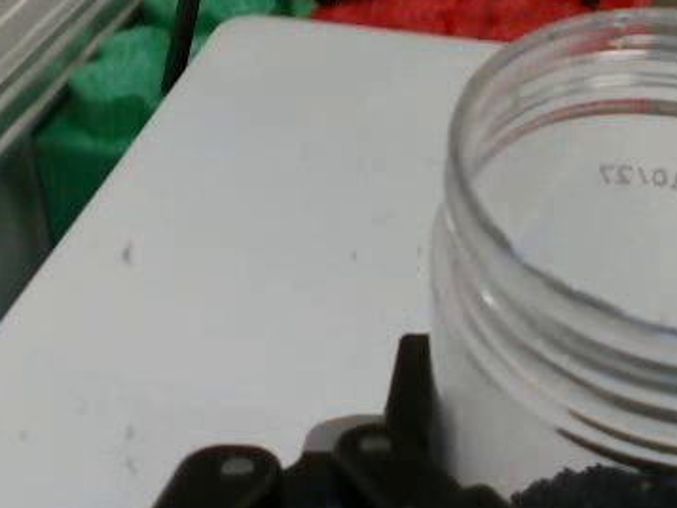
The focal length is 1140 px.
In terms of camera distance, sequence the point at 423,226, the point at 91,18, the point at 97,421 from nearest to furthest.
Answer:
the point at 97,421 → the point at 423,226 → the point at 91,18

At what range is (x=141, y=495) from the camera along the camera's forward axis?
51.2cm

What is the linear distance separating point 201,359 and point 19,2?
46.9cm

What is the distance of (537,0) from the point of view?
102.7 centimetres

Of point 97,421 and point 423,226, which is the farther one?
point 423,226

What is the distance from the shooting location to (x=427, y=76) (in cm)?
80.6

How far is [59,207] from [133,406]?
18.00 inches

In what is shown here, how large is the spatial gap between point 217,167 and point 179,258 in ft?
0.30

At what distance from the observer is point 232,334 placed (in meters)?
0.59

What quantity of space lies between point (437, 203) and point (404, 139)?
82 mm

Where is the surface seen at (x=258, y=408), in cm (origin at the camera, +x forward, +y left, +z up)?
(55.2, 3.8, -7.3)

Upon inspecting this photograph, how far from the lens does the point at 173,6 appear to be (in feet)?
3.36

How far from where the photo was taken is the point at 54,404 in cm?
55.5

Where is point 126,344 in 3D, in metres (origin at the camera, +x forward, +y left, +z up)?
(0.588, 0.107, -0.045)

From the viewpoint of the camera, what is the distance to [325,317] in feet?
1.98

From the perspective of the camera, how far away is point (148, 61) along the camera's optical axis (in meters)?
0.94

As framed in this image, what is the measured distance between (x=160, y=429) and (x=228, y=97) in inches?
11.99

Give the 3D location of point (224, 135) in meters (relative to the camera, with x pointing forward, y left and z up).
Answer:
(0.743, 0.074, 0.077)

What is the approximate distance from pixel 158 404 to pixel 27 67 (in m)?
0.41

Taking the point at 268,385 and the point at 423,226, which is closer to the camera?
the point at 268,385

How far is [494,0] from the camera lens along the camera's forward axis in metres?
1.10

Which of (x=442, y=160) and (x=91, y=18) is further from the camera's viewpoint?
(x=91, y=18)

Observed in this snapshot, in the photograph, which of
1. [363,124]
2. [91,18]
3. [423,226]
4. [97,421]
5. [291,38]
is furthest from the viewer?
[91,18]
